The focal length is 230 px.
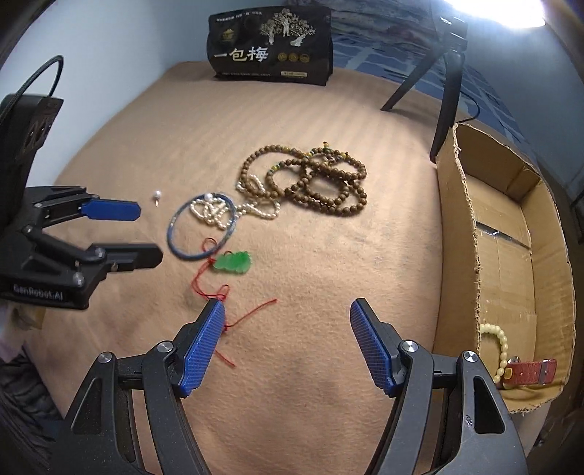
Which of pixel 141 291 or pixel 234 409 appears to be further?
pixel 141 291

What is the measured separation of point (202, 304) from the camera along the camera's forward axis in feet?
0.528

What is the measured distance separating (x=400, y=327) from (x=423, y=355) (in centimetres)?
8.7

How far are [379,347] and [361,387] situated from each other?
0.263ft

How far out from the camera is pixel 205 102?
312 millimetres

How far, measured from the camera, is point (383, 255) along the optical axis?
169 millimetres

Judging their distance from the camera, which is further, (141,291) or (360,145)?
(360,145)

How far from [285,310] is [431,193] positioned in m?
0.188

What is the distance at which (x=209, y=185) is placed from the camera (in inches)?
8.53

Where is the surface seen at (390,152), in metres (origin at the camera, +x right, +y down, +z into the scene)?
(0.121, -0.106, 0.228)

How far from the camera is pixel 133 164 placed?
25.3 centimetres

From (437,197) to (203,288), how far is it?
0.788 feet

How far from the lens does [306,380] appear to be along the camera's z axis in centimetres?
13.2

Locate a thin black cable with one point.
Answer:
(478,111)

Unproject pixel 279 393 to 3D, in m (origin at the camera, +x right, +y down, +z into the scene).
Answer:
(-0.005, 0.103, 0.129)

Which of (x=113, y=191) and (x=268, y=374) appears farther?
(x=113, y=191)

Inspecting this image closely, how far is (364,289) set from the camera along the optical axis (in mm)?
158

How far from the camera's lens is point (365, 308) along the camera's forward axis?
0.336ft
